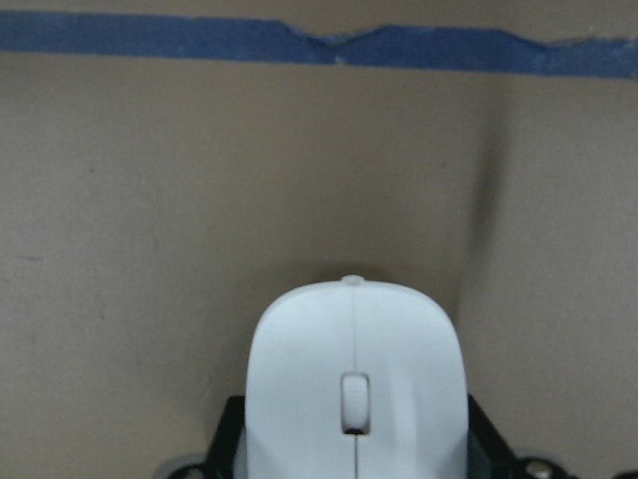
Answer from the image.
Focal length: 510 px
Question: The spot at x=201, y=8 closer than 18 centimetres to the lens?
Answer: Yes.

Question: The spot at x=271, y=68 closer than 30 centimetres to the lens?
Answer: Yes.

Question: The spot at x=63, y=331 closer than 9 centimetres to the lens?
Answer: No.

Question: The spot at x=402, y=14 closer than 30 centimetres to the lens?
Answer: Yes.

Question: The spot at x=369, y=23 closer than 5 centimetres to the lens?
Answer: No.

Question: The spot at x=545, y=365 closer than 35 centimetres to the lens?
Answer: Yes.

